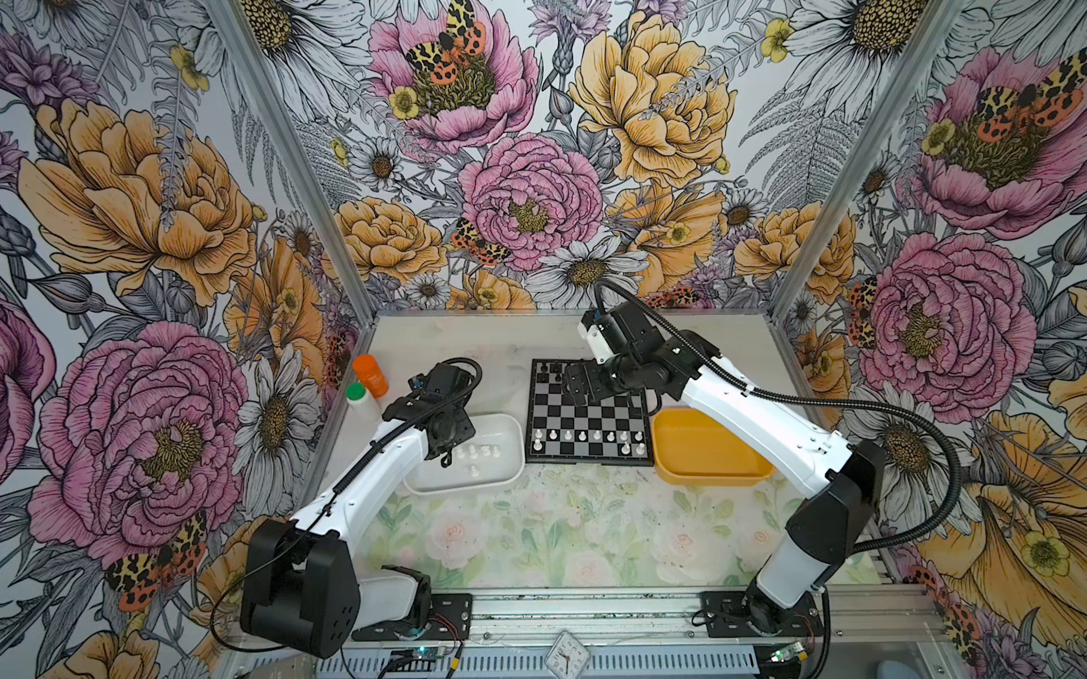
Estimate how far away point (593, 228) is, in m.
1.08
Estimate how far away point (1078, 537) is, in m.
0.56
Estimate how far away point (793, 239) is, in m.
1.12
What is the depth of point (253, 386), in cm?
81.3
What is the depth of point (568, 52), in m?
0.81
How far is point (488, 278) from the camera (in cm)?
120.3
